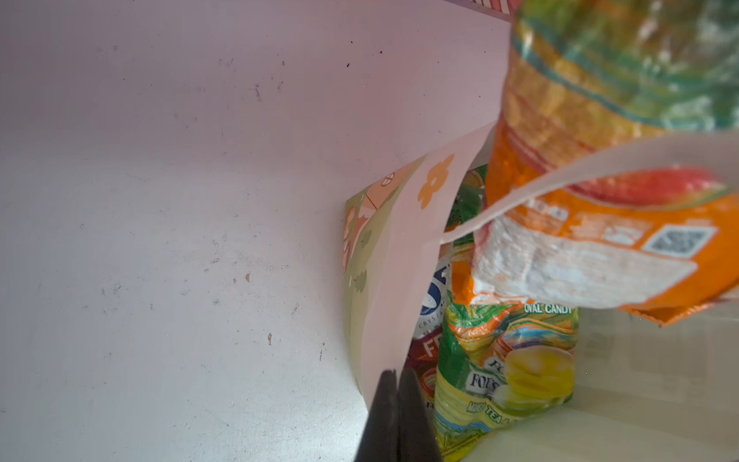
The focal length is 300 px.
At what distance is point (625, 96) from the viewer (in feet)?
0.17

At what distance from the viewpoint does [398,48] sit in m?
0.43

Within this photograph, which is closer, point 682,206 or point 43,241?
point 682,206

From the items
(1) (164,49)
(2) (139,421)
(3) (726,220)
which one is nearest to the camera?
(3) (726,220)

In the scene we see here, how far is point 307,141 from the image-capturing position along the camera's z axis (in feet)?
1.20

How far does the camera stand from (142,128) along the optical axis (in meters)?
0.32

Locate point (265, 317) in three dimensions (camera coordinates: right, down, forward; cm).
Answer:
(-10.8, 8.4, 32.5)

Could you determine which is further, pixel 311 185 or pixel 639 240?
pixel 311 185

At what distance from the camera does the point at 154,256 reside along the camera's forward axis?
1.007ft

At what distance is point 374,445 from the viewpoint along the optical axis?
6.7 cm

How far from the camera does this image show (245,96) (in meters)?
0.35

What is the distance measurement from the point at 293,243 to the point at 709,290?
1.056 feet

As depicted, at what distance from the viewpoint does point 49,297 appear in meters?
0.28

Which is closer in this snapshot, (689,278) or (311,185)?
(689,278)

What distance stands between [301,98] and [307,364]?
0.29 meters

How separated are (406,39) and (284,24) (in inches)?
6.77

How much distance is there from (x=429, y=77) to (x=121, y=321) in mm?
454

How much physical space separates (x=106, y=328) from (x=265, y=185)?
0.18 metres

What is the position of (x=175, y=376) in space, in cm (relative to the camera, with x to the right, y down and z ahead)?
(-18.0, 12.6, 29.8)

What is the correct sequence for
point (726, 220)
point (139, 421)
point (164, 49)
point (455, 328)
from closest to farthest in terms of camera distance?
point (726, 220) → point (455, 328) → point (139, 421) → point (164, 49)

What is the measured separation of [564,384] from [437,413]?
3.11 inches

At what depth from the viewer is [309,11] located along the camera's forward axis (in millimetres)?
395

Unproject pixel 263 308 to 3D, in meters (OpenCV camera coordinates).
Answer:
(-0.110, 0.076, 0.326)
